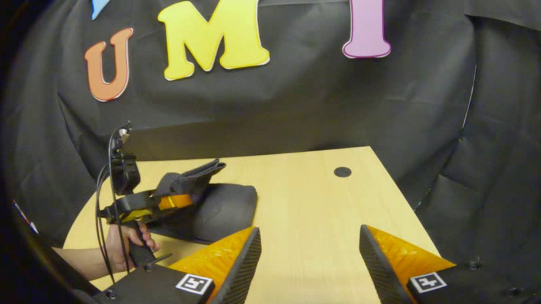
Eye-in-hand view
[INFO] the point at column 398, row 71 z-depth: 54.2 centimetres
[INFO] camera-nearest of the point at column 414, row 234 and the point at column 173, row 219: the point at column 414, row 234
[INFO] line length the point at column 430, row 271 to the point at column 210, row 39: 72.9 centimetres
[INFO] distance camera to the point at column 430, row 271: 6.6 centimetres
